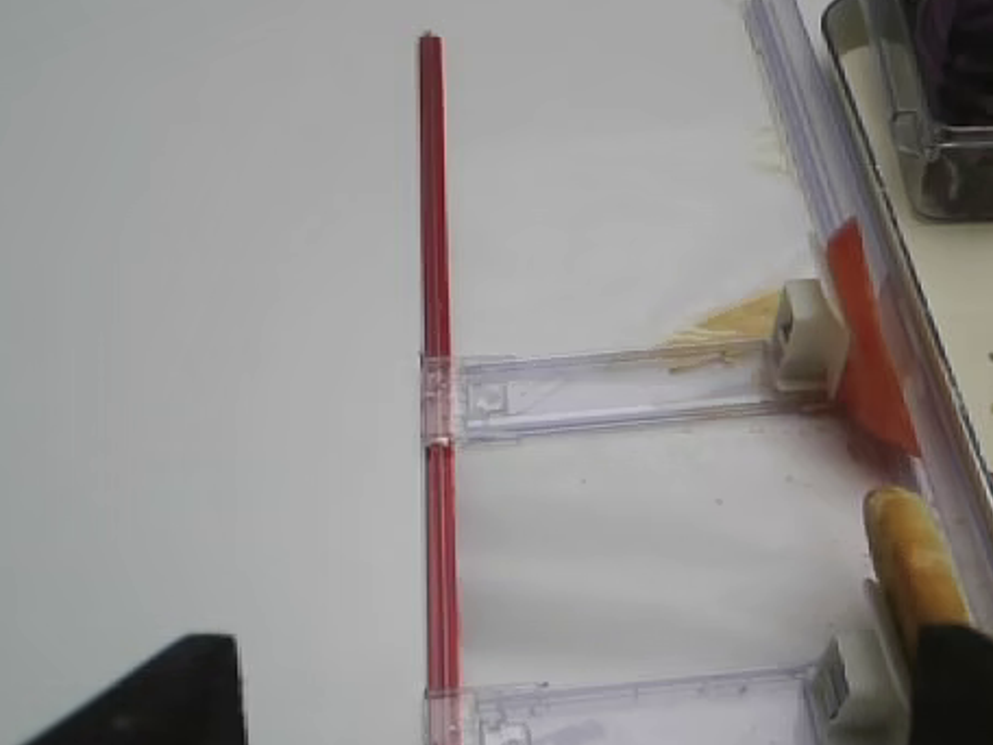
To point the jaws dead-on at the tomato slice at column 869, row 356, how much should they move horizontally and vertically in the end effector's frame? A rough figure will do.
10 cm right, 3 cm down

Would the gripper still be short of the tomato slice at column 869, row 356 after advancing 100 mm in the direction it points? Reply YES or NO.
YES

